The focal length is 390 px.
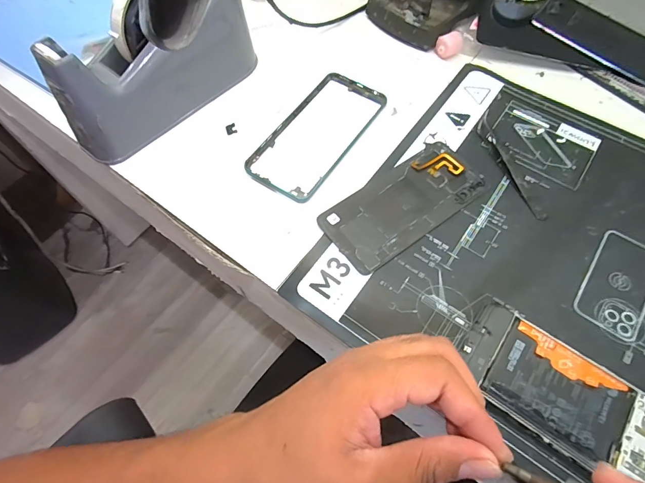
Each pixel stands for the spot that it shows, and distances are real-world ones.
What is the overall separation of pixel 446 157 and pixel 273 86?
198 mm

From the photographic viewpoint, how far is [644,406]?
0.884 ft

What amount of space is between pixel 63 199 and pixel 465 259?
3.539 feet

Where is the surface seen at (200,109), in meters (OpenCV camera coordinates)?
(-0.129, -0.139, 0.403)

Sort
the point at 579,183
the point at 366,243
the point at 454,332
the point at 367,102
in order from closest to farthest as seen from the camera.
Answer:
1. the point at 454,332
2. the point at 366,243
3. the point at 579,183
4. the point at 367,102

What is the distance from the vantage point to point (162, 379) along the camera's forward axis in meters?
1.028

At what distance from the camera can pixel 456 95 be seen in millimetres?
413

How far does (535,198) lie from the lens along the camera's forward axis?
35.1cm

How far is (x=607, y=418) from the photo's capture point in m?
0.265

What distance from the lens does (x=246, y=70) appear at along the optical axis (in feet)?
1.387

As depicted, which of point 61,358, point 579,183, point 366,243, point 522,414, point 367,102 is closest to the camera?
point 522,414

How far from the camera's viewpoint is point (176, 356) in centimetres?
105.9

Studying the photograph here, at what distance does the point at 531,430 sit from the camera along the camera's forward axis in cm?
25.9

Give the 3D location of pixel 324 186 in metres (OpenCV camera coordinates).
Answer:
(0.001, -0.051, 0.359)

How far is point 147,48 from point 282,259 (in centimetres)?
22.5

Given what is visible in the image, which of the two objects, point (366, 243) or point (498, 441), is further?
point (366, 243)

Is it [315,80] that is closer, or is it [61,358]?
[315,80]

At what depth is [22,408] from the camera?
1001 mm

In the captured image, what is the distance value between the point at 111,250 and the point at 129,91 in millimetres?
1031

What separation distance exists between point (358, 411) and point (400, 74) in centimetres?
36.9

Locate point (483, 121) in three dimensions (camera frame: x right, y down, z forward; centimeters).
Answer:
(16.3, -12.2, 39.7)

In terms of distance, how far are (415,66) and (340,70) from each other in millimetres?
87
